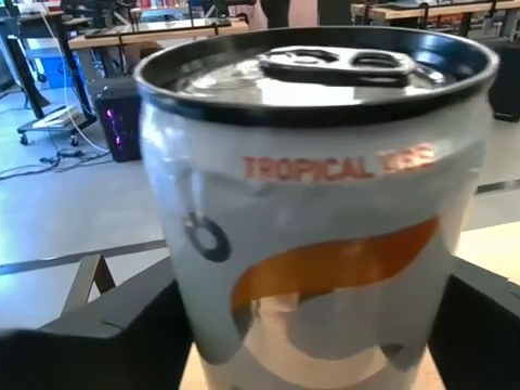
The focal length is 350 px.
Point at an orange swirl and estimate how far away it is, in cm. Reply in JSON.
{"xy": [340, 265], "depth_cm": 5.8}
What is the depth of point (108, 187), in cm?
235.4
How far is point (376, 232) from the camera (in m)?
0.056
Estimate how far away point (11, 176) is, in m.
2.586
